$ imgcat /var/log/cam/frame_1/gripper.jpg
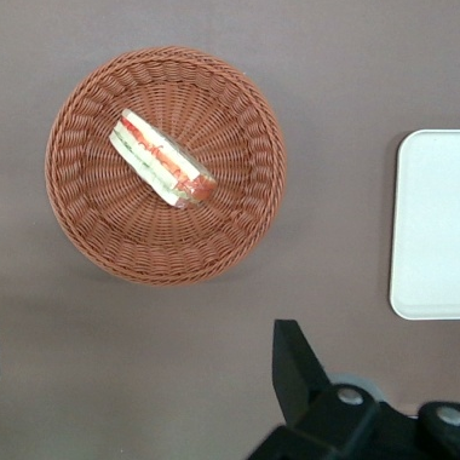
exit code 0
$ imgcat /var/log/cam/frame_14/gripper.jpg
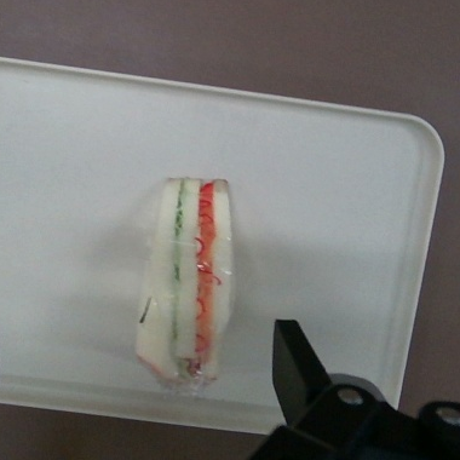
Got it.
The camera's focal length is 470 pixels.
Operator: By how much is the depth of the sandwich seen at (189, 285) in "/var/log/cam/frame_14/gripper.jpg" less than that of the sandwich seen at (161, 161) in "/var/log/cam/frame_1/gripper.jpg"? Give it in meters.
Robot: 0.228
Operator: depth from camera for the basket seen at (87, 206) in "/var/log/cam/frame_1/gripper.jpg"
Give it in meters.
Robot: 0.612
